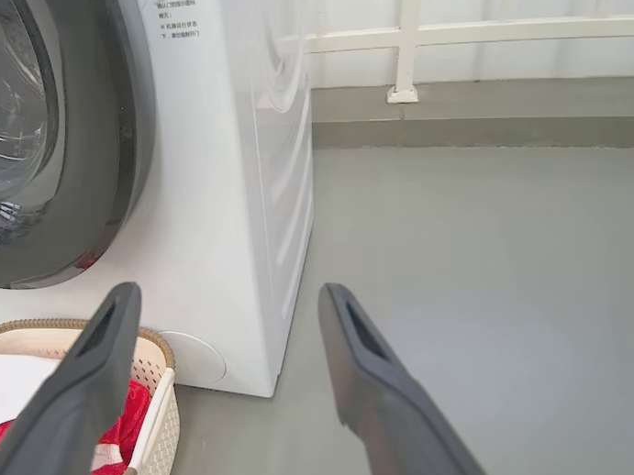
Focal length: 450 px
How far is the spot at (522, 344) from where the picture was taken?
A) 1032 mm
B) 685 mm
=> B) 685 mm
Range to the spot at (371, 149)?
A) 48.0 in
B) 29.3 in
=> A) 48.0 in
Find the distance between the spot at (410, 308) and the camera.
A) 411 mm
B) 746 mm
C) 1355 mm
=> B) 746 mm
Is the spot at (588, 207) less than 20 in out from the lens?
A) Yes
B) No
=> B) No
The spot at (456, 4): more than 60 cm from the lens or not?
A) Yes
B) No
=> A) Yes
